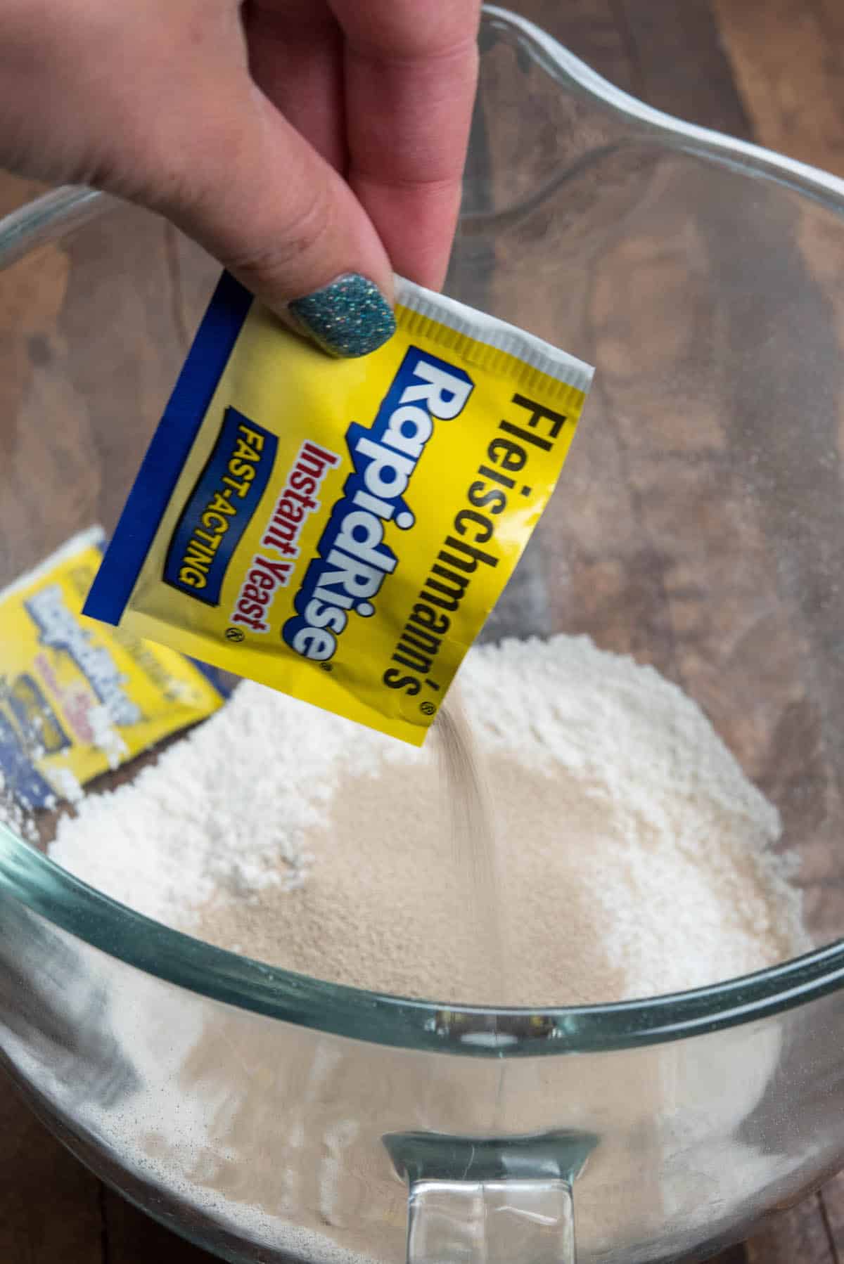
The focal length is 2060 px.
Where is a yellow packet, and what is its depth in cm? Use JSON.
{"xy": [343, 503], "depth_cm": 37.1}
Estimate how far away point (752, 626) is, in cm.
51.4
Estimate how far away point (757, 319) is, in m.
0.492
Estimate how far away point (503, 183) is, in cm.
48.1
